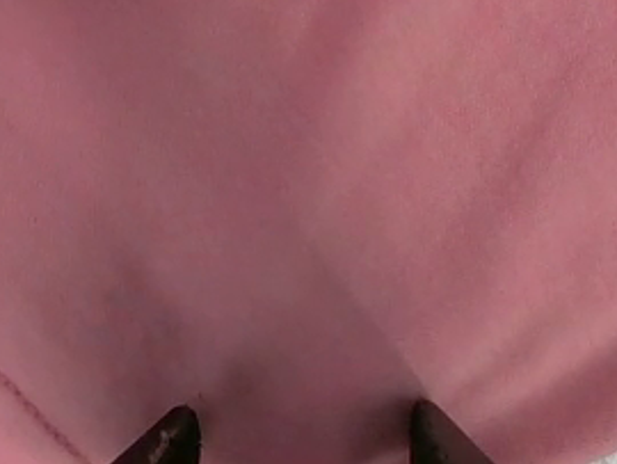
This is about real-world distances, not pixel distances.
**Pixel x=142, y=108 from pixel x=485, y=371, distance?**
66 mm.

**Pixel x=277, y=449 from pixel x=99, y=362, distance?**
33 mm.

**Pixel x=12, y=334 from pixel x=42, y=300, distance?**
8 mm.

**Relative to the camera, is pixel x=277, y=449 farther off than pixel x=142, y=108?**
Yes.

